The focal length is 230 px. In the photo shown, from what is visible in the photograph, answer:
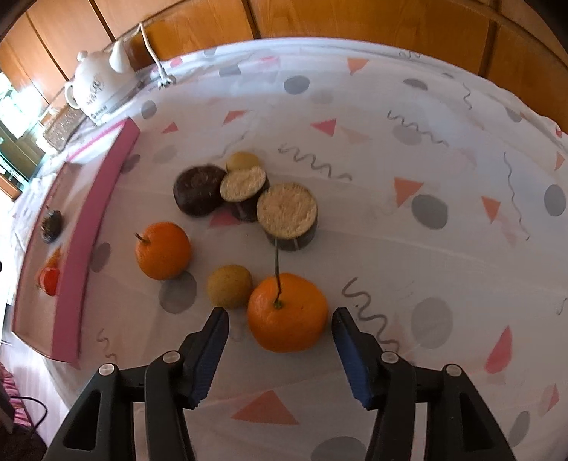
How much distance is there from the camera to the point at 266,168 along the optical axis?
182 mm

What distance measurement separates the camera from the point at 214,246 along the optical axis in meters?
0.15

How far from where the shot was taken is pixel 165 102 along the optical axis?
266 mm

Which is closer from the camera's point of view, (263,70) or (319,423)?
(319,423)

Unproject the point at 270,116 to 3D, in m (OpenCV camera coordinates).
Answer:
(-0.013, -0.118, 0.218)

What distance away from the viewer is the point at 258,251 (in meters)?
0.15

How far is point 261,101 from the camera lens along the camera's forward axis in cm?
23.5

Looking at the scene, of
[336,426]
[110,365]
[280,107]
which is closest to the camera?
[110,365]

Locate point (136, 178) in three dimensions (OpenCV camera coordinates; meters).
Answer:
(-0.156, -0.059, 0.207)

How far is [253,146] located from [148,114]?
0.21 meters

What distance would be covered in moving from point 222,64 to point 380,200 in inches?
13.96

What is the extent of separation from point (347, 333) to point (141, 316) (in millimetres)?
138

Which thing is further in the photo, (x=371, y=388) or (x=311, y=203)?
(x=311, y=203)

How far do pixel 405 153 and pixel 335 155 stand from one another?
6.2 centimetres

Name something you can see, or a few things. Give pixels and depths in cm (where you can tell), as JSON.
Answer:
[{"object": "stemmed orange", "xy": [287, 318], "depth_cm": 9.7}, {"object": "dark fruit", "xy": [51, 225]}, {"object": "box", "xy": [92, 220], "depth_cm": 17.3}]

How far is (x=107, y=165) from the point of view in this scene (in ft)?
0.64

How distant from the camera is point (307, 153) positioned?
18.5cm

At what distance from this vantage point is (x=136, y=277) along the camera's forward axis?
0.493 ft
